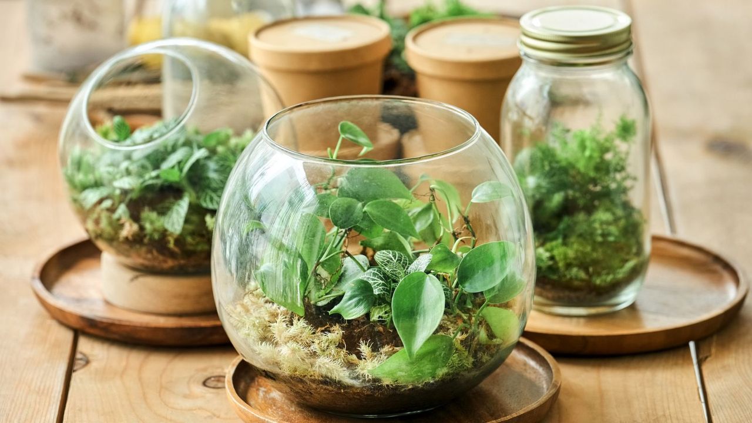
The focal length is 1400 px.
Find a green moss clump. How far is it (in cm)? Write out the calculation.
Pixel: (583, 208)
Edges: (574, 131), (596, 293)
Size in the image = √((596 - 574)² + (293 - 131)²) = 163 px
Physical size ≈ 10.9 cm
Distance from the camera = focal length · physical size / size in the image = 1400 · 10.9 / 163 = 93.6 cm
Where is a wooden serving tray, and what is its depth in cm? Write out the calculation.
Pixel: (104, 318)
Edges: (34, 272), (222, 343)
Size in the image = √((222 - 34)² + (343 - 272)²) = 201 px
Physical size ≈ 13.8 cm
Distance from the camera = focal length · physical size / size in the image = 1400 · 13.8 / 201 = 96.1 cm
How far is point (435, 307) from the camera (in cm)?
76.4
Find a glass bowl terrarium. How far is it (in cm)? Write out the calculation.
Pixel: (372, 256)
Edges: (246, 150), (499, 364)
Size in the image = √((499 - 246)² + (364 - 150)²) = 331 px
Physical size ≈ 18.9 cm
Distance from the camera = focal length · physical size / size in the image = 1400 · 18.9 / 331 = 79.9 cm
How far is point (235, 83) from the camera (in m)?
1.020
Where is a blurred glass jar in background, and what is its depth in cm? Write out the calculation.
Pixel: (580, 157)
Edges: (569, 8), (594, 313)
Size in the image = √((594 - 569)² + (313 - 8)²) = 306 px
Physical size ≈ 20.7 cm
Distance from the camera = focal length · physical size / size in the image = 1400 · 20.7 / 306 = 94.7 cm
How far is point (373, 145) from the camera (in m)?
0.882
